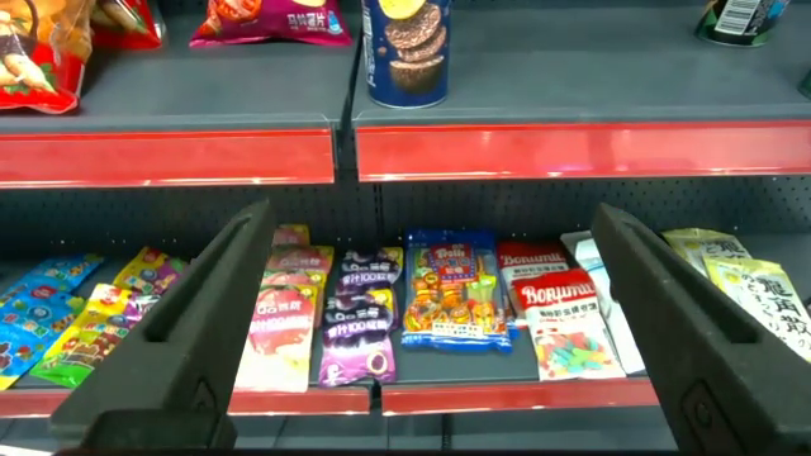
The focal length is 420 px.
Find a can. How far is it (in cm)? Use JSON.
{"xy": [407, 24], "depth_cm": 27.7}
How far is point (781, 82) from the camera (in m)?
0.344
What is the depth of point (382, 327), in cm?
63.3
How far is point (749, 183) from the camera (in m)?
0.751
